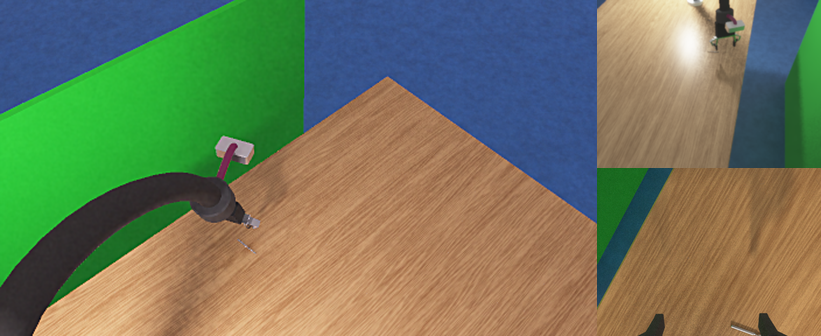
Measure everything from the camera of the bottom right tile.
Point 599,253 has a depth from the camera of 86.3 centimeters.
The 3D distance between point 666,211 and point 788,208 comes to 11.8 centimeters.
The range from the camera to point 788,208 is 17.5 centimeters.
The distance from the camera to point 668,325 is 18.6 centimeters.
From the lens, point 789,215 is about 17.5 centimeters away.
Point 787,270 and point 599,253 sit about 90.7 centimeters from each other.
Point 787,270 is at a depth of 18.0 centimeters.
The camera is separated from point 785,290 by 18.1 centimeters.
